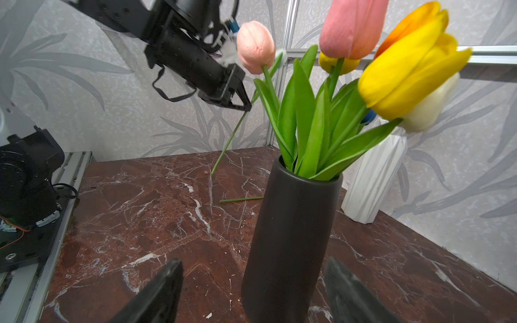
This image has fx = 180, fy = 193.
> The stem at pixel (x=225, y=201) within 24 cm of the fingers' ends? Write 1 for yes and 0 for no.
0
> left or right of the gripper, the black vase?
right
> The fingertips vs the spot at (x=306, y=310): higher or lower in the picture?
higher
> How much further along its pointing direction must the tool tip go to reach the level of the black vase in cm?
6.7
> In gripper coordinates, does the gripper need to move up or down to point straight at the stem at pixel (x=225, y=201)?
down
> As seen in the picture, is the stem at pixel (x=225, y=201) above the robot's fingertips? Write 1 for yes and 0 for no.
1
